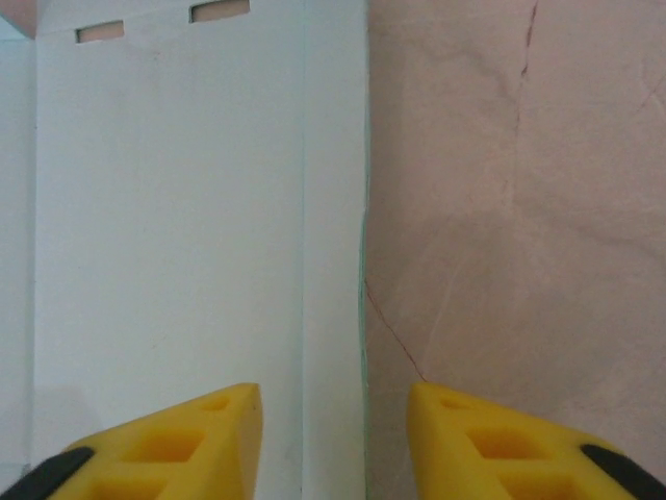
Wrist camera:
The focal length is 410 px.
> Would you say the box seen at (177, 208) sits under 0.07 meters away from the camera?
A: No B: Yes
A
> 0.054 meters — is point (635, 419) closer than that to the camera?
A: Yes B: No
B
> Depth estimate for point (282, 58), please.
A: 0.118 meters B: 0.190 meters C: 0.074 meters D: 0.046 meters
A
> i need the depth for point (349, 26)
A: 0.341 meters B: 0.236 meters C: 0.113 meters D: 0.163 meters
C
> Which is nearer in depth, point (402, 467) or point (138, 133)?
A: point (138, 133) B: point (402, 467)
B
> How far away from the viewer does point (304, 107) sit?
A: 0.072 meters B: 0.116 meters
B
